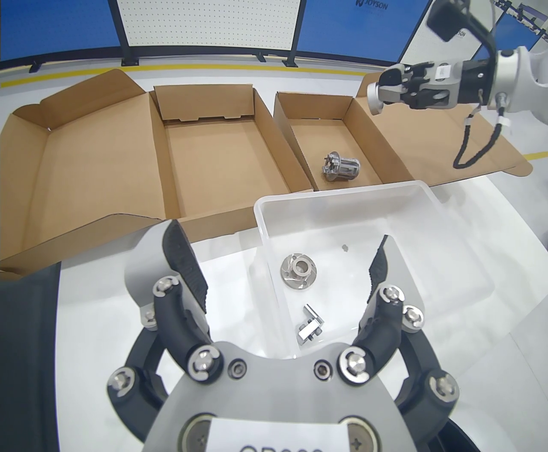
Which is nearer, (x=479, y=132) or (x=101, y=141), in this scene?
(x=101, y=141)

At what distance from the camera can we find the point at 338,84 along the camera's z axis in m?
1.817

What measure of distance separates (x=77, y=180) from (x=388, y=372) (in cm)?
53.8

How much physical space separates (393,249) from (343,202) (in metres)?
0.235

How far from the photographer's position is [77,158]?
0.325 m

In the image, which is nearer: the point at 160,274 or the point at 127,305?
the point at 160,274

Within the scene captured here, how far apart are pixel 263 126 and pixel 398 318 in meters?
0.460

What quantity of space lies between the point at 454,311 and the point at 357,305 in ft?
0.392

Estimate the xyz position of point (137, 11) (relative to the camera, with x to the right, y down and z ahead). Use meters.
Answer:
(-0.888, -1.414, 1.200)

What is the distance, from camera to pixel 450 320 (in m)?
0.323

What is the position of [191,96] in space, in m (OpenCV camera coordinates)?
(-0.168, -0.274, 0.416)

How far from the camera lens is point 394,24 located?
1.739 metres

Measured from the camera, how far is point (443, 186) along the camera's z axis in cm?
49.6

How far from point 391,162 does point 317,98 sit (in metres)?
0.237

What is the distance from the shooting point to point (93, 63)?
135.6 centimetres

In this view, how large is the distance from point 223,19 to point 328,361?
213.6cm

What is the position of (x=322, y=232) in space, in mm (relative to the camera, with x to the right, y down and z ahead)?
(90, 9, 370)

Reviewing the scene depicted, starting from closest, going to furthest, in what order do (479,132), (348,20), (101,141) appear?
(101,141)
(479,132)
(348,20)

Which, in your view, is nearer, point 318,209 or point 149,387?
point 149,387

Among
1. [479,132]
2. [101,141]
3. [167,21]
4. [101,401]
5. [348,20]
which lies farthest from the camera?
[348,20]

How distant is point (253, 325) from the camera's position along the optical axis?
10.98 inches

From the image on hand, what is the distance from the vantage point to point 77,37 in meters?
1.175

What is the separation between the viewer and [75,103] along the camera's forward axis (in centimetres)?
35.3
